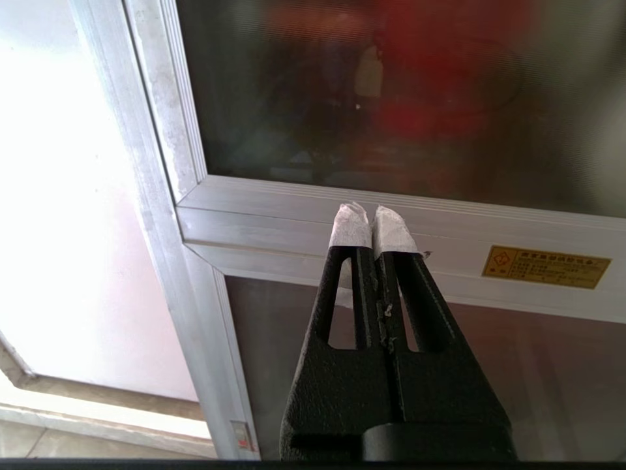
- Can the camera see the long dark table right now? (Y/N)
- N
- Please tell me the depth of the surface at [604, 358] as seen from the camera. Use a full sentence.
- The surface at [604, 358] has a depth from the camera of 0.373 metres.
